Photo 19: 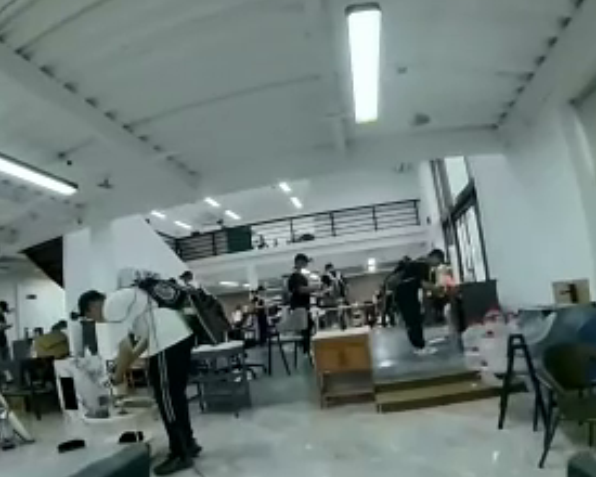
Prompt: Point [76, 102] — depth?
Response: ~237 centimetres.

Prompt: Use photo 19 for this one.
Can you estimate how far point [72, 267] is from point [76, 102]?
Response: ~317 centimetres.

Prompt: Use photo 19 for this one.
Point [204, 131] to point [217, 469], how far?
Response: ~300 centimetres.

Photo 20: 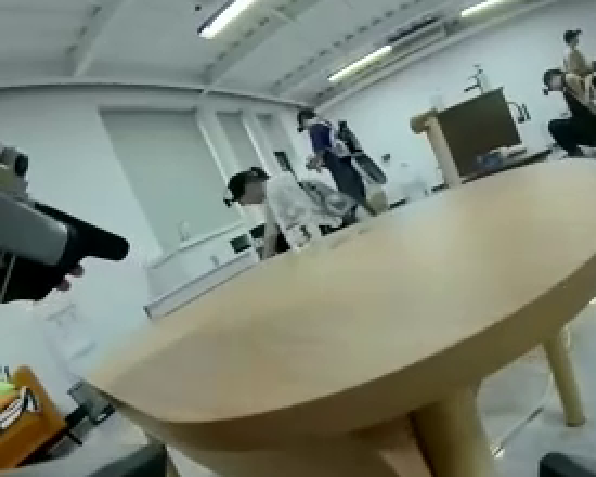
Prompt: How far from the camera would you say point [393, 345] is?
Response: ~10 centimetres.

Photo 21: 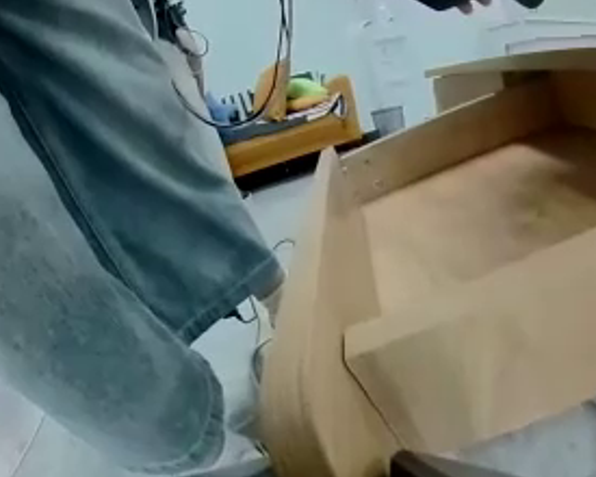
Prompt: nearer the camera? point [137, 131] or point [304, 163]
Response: Point [137, 131].

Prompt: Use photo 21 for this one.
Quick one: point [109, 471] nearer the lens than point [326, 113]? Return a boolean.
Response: True

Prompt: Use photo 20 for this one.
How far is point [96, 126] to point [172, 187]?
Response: ~104 centimetres.

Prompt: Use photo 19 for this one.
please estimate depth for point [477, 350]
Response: ~280 centimetres.

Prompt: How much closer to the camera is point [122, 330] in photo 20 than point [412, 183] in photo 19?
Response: 185 centimetres.

